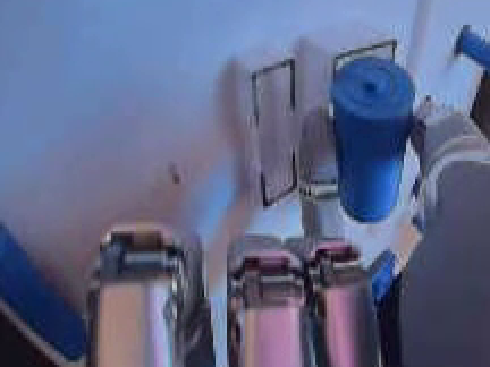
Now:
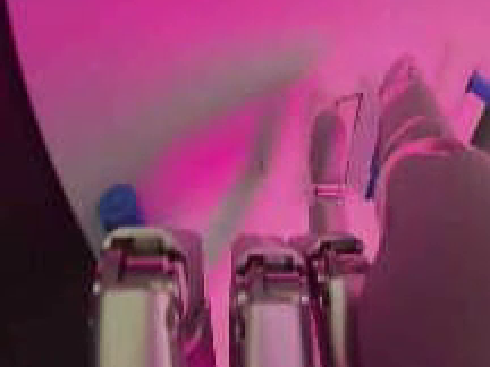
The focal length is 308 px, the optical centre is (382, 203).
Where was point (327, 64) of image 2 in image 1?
[244, 25]
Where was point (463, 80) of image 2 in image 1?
[452, 35]
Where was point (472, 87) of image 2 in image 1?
[465, 45]
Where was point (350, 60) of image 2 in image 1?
[279, 16]
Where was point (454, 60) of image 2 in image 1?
[437, 12]
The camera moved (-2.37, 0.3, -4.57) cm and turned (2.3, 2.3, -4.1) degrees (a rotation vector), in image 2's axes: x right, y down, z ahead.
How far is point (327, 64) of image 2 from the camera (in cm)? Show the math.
Same point in image 1: (244, 25)
Lens distortion: too large to triangulate
Estimated depth ≈ 14.4 cm
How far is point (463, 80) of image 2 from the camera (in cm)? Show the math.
Same point in image 1: (452, 35)
Lens distortion: too large to triangulate
Estimated depth ≈ 26.9 cm
